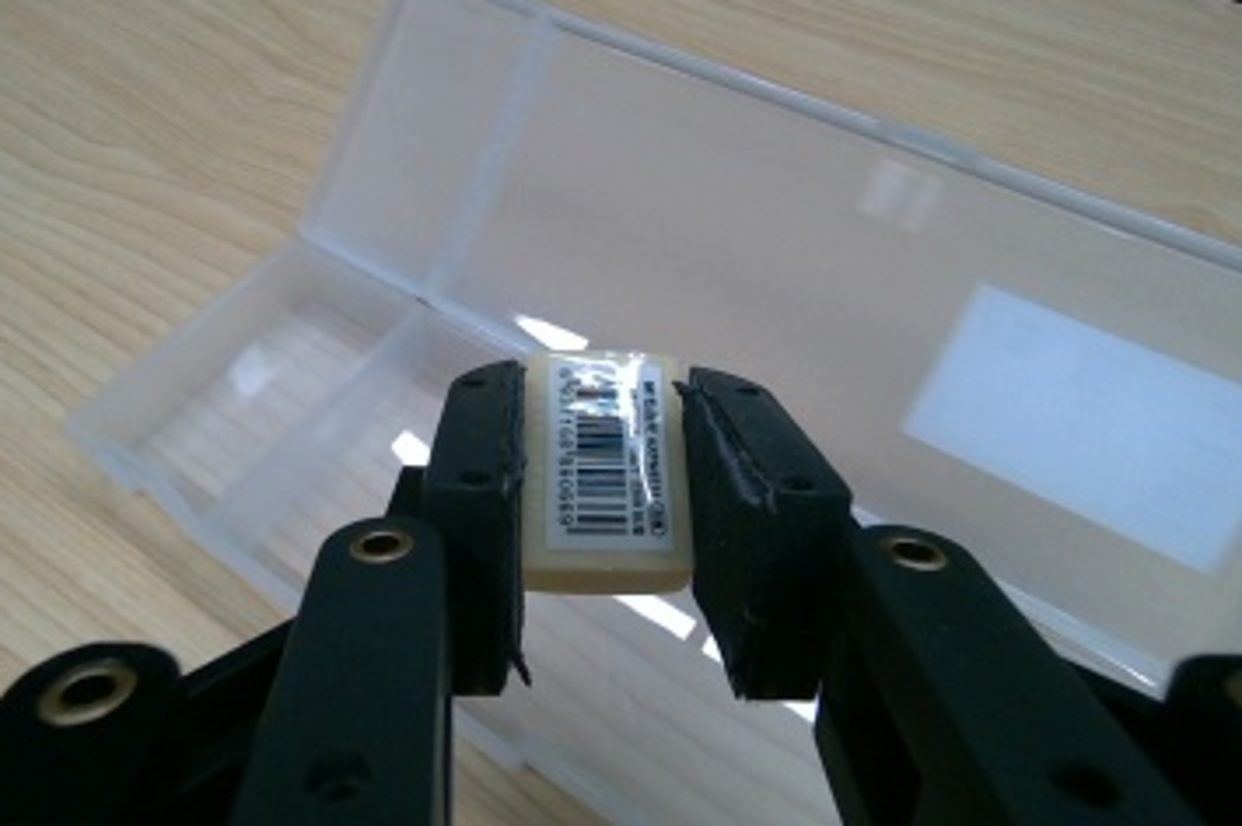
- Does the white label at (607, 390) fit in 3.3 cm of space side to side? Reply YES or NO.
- YES
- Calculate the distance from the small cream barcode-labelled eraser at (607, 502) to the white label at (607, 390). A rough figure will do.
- 2 cm
